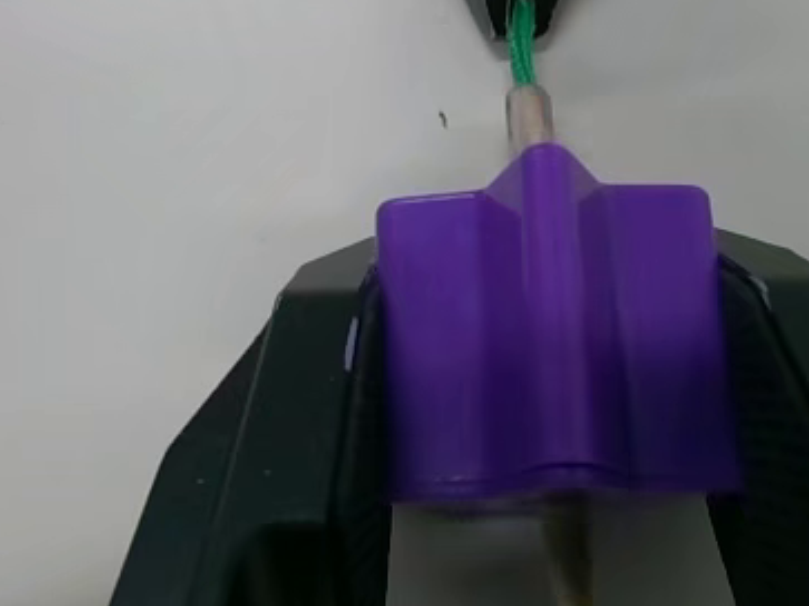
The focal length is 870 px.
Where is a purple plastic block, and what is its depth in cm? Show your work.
Position in the image: (551, 292)
Endpoints: (546, 143), (565, 488)
Apparent size = sqrt((565 - 546)^2 + (488 - 143)^2) = 346 px
Real size: about 3.0 cm
Distance = focal length * real size / apparent size = 870 * 3.0 / 346 = 7.5 cm
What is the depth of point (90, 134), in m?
0.116
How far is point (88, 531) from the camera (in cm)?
9.3
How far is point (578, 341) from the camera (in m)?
0.075
